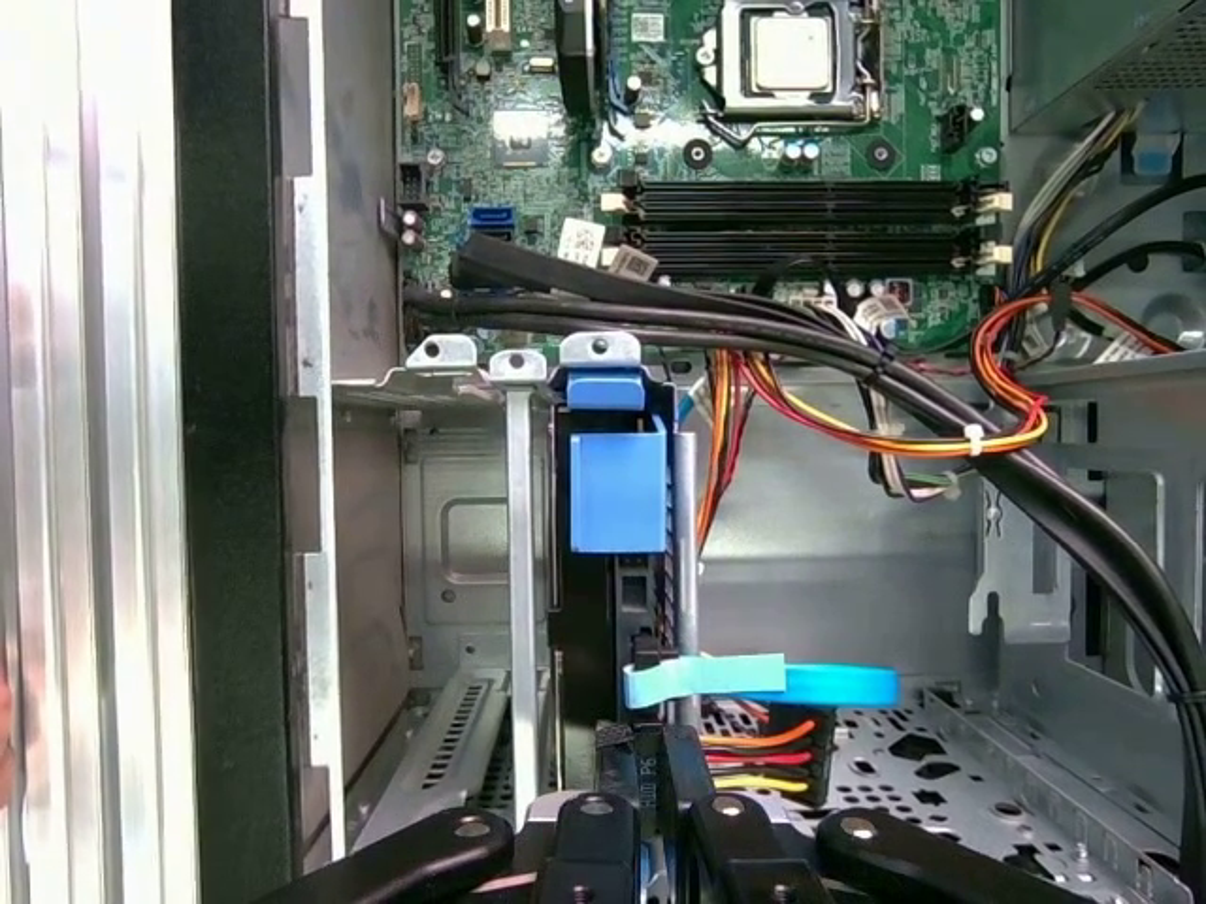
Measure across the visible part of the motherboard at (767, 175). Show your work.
True size ≈ 24.3 cm
Edges: (398, 175), (999, 175)
Size in pixels = 999 − 398 = 601 px
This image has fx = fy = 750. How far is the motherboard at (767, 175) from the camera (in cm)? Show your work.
Depth = focal length × true size / size in pixels = 750 × 24.3 / 601 = 30.3 cm
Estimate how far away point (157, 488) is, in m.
0.317
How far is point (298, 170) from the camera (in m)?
0.148
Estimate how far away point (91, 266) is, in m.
0.313
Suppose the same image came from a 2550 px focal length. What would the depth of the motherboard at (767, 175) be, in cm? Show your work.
Depth = focal length × true size / size in pixels = 2550 × 24.3 / 601 = 103.1 cm
